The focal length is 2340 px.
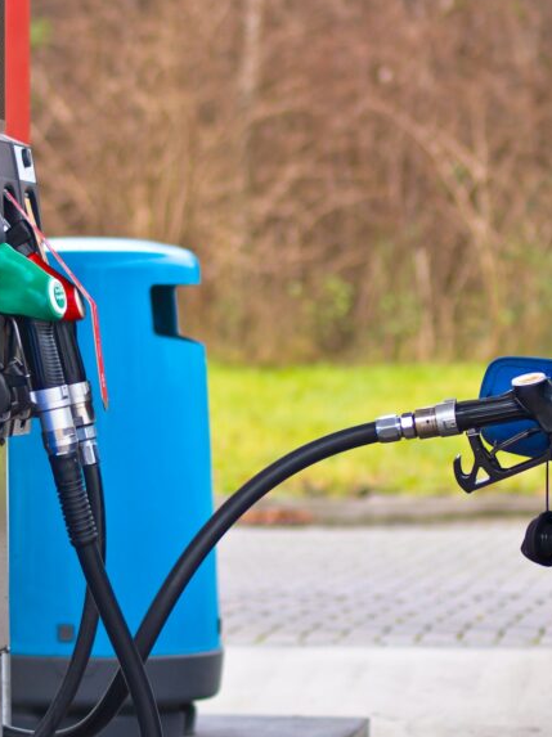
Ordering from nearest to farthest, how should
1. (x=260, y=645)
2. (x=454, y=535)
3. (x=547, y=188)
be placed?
(x=260, y=645)
(x=454, y=535)
(x=547, y=188)

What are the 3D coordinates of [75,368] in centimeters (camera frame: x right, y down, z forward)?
(-37, 0, 427)

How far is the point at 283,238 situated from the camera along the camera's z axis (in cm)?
2686

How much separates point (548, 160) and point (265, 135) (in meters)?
3.29

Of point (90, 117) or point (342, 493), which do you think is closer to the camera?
point (342, 493)

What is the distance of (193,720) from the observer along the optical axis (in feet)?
20.8

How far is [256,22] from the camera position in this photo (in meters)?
27.2

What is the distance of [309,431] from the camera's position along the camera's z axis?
17.6 m

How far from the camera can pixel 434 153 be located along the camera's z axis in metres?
26.1

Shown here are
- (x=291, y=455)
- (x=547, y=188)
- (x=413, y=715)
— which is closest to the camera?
(x=291, y=455)

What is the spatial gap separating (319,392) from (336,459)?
5.50 metres

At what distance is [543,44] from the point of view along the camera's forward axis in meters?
26.8

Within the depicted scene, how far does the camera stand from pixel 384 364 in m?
26.1

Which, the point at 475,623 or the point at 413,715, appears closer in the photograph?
the point at 413,715

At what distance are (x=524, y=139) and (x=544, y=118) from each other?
1.11ft

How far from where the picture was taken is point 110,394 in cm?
603

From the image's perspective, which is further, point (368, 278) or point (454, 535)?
point (368, 278)

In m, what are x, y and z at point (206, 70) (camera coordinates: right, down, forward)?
(-0.78, -3.37, 26.47)

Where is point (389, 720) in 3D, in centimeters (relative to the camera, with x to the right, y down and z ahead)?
(37, 114, 755)

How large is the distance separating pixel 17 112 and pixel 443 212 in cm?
2175

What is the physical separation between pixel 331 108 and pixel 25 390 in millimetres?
22541

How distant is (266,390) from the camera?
72.9ft

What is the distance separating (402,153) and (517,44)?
182 centimetres
